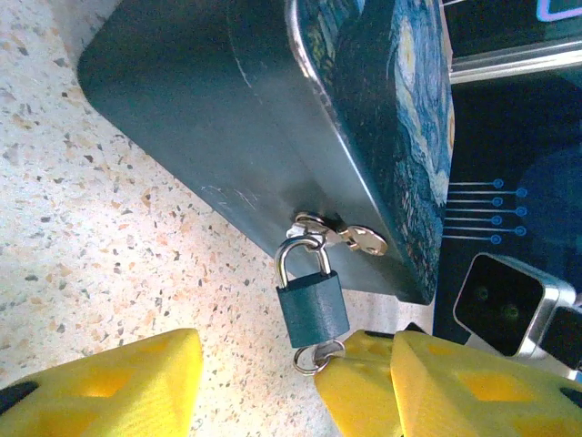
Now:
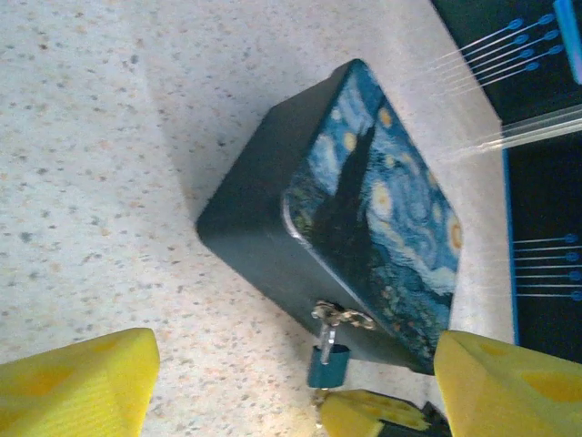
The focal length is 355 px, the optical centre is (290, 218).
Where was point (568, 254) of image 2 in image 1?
[494, 199]
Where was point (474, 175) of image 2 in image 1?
hidden
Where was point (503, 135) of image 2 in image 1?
[452, 68]
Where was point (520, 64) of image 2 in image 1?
out of view
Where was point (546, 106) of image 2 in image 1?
[499, 42]
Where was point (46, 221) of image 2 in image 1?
out of view
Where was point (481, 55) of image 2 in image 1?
out of view
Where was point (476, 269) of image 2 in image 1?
hidden
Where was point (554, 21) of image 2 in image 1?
out of view
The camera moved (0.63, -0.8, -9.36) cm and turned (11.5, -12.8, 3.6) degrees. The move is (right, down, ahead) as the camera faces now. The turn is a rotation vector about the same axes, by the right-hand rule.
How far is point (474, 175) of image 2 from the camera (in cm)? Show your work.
Same point in image 1: hidden, so can't triangulate
Estimated depth ~ 58.4 cm
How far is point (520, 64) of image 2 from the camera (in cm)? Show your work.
Same point in image 1: out of view, so can't triangulate
Estimated depth ~ 64.9 cm
